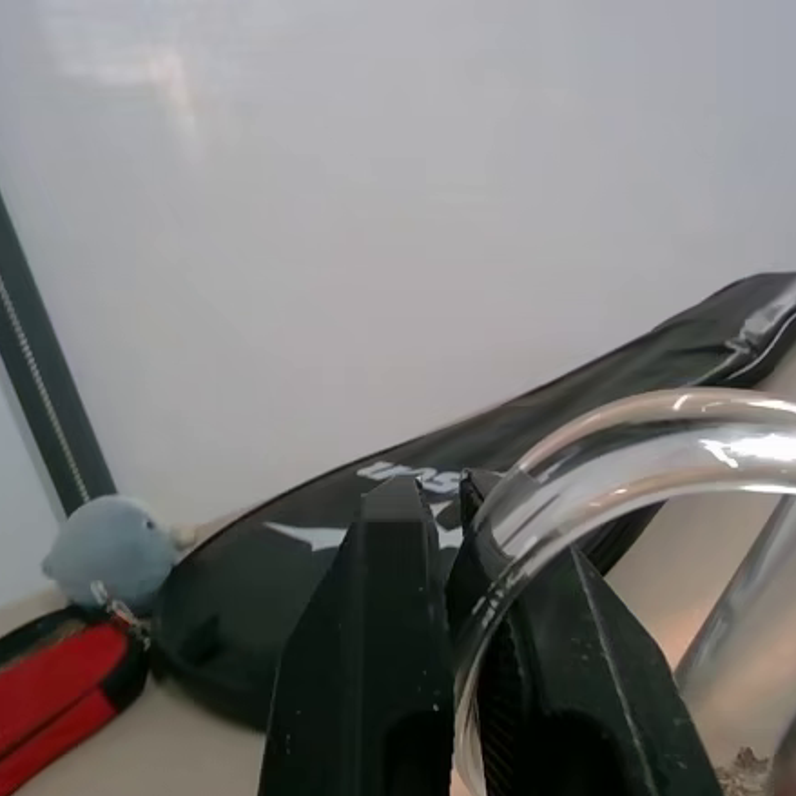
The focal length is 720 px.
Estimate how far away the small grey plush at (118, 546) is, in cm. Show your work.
Physical size ≈ 6.4 cm
Opposite edges: (82, 605), (143, 506)
Apparent size = √((143 - 82)² + (605 - 506)²) = 116 px
Distance = focal length × physical size / apparent size = 720 × 6.4 / 116 = 39.7 cm
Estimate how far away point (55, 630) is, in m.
0.389
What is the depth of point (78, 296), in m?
0.671
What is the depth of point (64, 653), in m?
0.361
